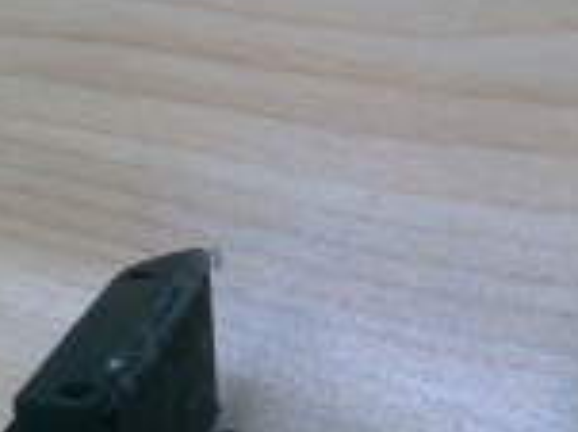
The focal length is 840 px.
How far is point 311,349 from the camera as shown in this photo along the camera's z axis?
0.112 m

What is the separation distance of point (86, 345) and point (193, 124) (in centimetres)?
6.7

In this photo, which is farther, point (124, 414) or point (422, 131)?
point (422, 131)

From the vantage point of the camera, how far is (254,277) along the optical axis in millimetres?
119

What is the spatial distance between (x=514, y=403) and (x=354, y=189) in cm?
4.0

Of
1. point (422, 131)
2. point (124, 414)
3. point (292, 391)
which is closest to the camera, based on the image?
point (124, 414)

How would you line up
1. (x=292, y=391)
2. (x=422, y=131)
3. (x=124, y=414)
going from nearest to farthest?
(x=124, y=414), (x=292, y=391), (x=422, y=131)

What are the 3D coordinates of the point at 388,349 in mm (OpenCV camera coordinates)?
(14, 18, 111)

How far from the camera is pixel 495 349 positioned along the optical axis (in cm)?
11.0

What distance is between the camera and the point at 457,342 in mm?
111

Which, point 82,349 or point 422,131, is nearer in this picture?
point 82,349

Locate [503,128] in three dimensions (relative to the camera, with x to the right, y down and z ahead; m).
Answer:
(0.034, -0.014, 0.131)

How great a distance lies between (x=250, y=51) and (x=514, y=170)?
0.049 meters

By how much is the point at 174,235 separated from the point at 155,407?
0.171 feet

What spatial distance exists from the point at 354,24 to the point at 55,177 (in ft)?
0.182

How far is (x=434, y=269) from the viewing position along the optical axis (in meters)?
0.117

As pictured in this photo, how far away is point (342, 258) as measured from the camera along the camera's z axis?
0.119 m

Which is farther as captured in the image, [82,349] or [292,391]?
[292,391]

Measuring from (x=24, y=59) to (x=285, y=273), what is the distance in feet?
0.201

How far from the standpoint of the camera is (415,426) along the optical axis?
0.104 m

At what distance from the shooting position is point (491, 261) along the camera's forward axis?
11.7 cm

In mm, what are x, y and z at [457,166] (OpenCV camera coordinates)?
(26, -8, 127)

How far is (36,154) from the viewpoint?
134 millimetres
